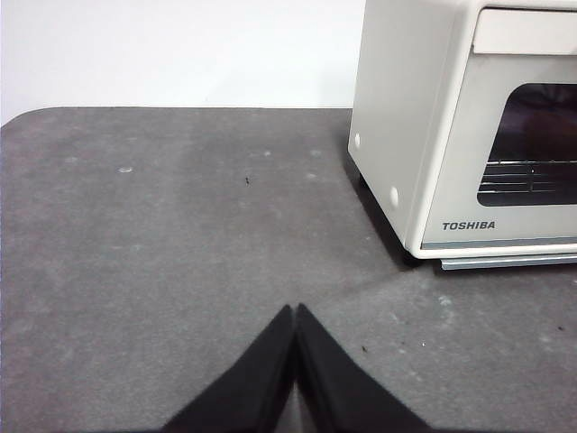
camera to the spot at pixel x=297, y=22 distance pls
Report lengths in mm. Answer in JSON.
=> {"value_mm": 629}
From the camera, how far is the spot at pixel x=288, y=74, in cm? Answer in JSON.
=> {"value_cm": 66.9}
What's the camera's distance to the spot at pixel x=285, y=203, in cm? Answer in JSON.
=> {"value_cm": 43.3}
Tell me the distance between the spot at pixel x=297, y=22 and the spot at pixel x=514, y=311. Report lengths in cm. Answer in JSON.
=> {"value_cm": 51.5}
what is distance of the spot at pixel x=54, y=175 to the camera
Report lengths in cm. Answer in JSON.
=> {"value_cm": 46.3}
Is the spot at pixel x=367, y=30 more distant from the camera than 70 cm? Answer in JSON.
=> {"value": false}
